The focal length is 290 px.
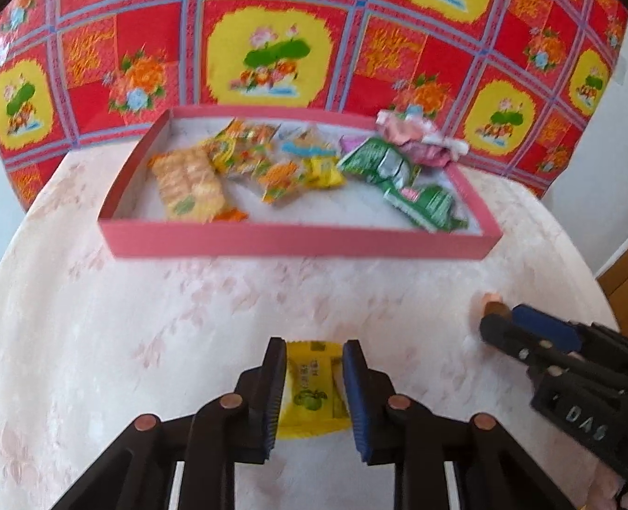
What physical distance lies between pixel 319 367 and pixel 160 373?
0.254 feet

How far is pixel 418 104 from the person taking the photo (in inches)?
10.68

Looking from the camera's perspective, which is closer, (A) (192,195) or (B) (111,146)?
(A) (192,195)

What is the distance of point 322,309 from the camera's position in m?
0.155

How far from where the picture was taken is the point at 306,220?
0.650ft

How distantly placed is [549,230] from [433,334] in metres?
0.268

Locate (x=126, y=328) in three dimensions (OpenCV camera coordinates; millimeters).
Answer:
(-100, 38, 124)

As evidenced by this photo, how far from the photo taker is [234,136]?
0.722 feet

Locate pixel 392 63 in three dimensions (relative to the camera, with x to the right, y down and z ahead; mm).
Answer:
(79, -194, 233)

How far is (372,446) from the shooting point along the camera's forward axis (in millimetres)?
60

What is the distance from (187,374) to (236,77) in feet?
0.822

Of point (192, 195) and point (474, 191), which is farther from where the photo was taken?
point (474, 191)

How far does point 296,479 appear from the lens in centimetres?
9.5

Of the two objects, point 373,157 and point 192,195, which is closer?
point 192,195

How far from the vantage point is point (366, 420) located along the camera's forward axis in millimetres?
68

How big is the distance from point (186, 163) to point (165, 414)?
161 mm

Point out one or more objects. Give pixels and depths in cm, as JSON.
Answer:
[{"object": "round table", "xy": [138, 310], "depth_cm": 13.2}, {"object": "shallow pink box", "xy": [296, 242], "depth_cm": 16.1}, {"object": "small yellow snack packet", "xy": [313, 391], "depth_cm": 10.3}]

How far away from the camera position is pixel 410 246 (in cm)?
17.9
